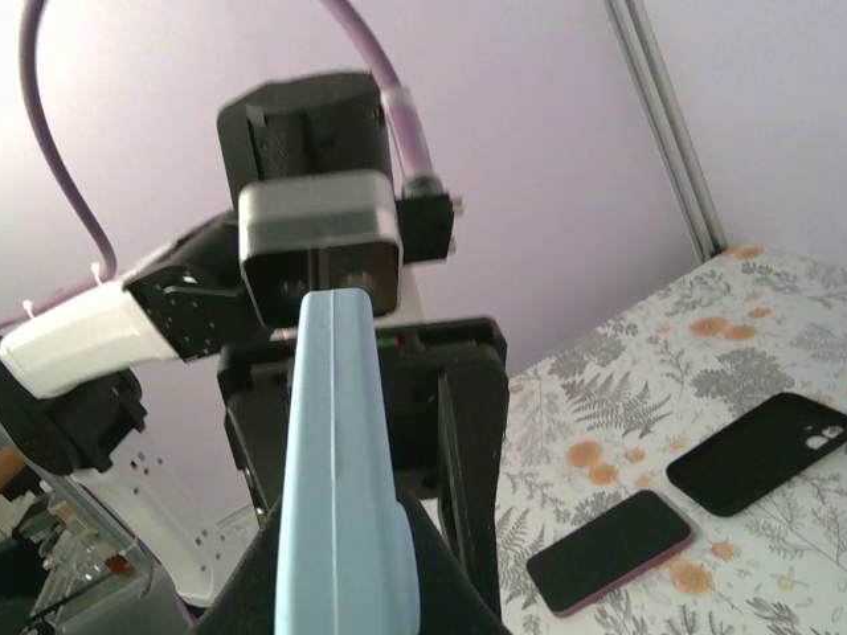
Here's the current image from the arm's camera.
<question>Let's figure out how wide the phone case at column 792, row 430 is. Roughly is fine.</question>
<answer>About 3 inches across.</answer>
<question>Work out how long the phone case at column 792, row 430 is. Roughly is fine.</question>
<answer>Around 6 inches long.</answer>
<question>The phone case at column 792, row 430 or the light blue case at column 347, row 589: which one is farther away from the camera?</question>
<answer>The phone case is farther.</answer>
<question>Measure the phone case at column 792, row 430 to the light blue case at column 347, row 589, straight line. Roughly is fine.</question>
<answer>Somewhere around 25 inches.</answer>
